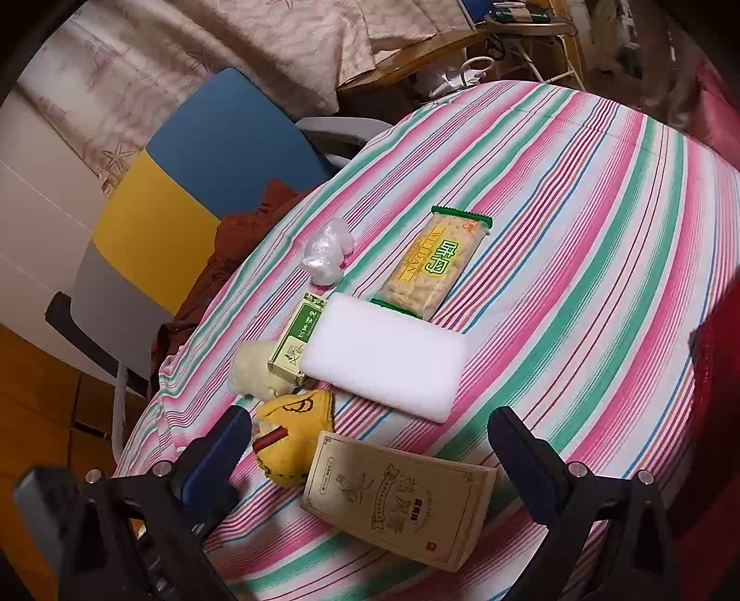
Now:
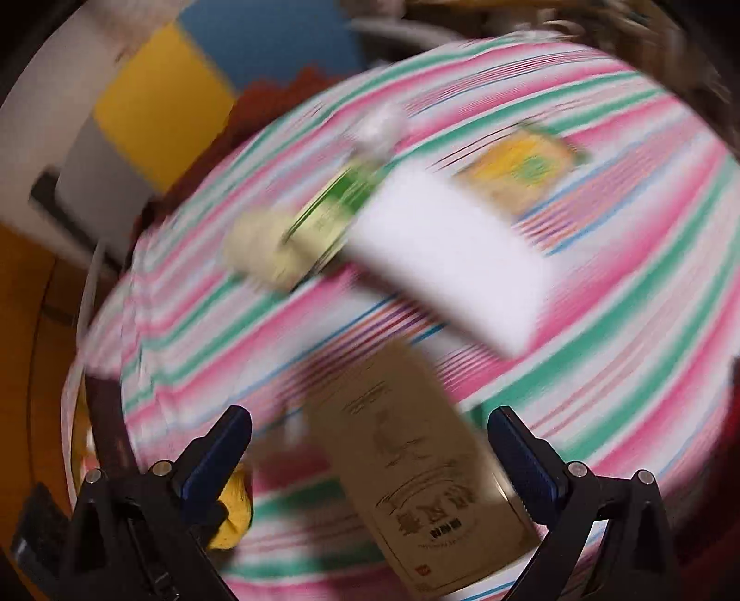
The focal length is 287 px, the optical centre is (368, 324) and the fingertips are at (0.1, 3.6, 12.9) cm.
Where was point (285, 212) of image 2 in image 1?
[270, 342]
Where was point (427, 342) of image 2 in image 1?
[384, 423]
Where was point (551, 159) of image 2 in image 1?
[459, 238]
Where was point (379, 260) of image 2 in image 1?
[331, 379]
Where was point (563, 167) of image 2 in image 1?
[473, 240]
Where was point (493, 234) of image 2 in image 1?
[411, 334]
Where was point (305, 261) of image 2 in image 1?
[289, 382]
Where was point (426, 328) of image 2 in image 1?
[381, 413]
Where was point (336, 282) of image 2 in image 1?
[317, 391]
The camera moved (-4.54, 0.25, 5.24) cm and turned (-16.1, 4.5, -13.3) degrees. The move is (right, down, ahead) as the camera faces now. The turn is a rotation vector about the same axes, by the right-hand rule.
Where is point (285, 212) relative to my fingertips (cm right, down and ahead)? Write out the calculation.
Match in image 1: (270, 342)
Lens distortion: small
Without the rotation = (270, 342) rotated by (16.1, -4.5, 13.3) degrees = (248, 233)
Shift in x = 248 - 285 = -37 px
Pixels from centre = 248 - 368 = -120 px
Depth = (focal length * move right - pixels from centre * move ahead) / shift = (287 * (-4.54) - (-120) * 5.24) / (-37) = (-1302.98 - (-628.8)) / (-37) = -674.18 / (-37) = 18.2 cm
Right of the camera: about -5.8 cm
Down from the camera: about -7.7 cm
Offset = (right, down, depth) - fingertips = (-5.8, -7.7, 18.2) - (0.1, 3.6, 12.9) = (-5.9, -11.3, 5.3) cm
Between the fingers? no
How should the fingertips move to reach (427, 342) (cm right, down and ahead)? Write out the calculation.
Match in image 1: (384, 423)
Lens distortion: small
Without the rotation = (384, 423) rotated by (16.1, -4.5, 13.3) degrees = (348, 338)
Shift in x = 348 - 427 = -79 px
Pixels from centre = 348 - 368 = -20 px
Depth = (focal length * move right - pixels from centre * move ahead) / shift = (287 * (-4.54) - (-20) * 5.24) / (-79) = (-1302.98 - (-104.8)) / (-79) = -1198.18 / (-79) = 15.2 cm
Right of the camera = (x - centre x) * depth / focal length = (427 - 368) * 15.2 / 287 = 3.1 cm
Down from the camera = (y - centre y) * depth / focal length = (342 - 324) * 15.2 / 287 = 1.0 cm
Offset = (right, down, depth) - fingertips = (3.1, 1.0, 15.2) - (0.1, 3.6, 12.9) = (3.0, -2.6, 2.3) cm
Between the fingers? no
